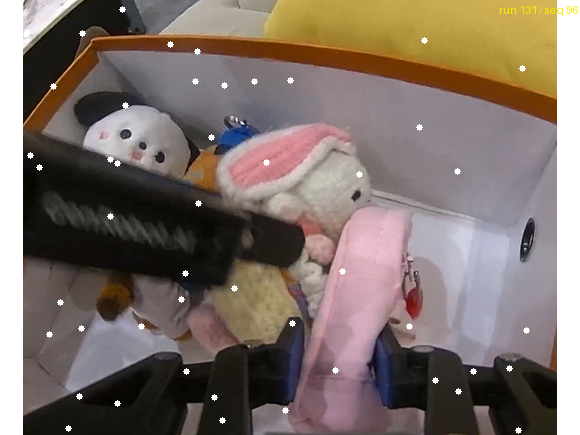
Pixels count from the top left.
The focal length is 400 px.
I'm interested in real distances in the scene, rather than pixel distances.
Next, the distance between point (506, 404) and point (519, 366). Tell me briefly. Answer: ~0.5 inches
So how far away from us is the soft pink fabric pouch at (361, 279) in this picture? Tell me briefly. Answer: That's 5.1 inches.
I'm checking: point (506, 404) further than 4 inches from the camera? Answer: no
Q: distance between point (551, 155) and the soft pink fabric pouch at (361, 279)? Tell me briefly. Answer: They're about 4.6 inches apart.
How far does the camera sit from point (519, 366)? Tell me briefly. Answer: Roughly 2.9 inches from the viewpoint.
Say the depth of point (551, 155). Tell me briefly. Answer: Its depth is about 6.4 inches.
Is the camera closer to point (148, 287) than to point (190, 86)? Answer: yes
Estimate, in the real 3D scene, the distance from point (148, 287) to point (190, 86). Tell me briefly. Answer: 4.8 inches
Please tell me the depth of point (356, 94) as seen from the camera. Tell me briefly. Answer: 7.6 inches, roughly.
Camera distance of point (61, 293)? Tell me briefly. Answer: Looks like 10.3 inches.
